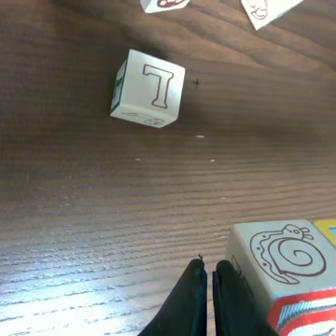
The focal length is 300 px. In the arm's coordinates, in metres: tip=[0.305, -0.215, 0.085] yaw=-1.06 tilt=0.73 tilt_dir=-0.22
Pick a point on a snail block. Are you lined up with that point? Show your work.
Snail block: at (288, 257)
Spot straight below the gripper: (208, 276)
Error right in the picture ≈ 0.012 m
Error up in the picture ≈ 0.009 m
Picture right, in the arm's axes = (cos(yaw), sin(yaw)) = (cos(-1.06), sin(-1.06)) = (0.489, -0.872)
Picture up, in the arm's axes = (-sin(yaw), cos(yaw)) = (0.872, 0.489)
Move = error right × picture right + error up × picture up = 0.012 × (0.489, -0.872) + 0.009 × (0.872, 0.489) = (0.014, -0.006) m
Goal = tip + move = (0.305, -0.215) + (0.014, -0.006) = (0.319, -0.221) m
Distance to move = √(0.014² + (-0.006)²) = 0.015 m
Lined up (within 0.02 m)? 0.015 < 0.02, so yes
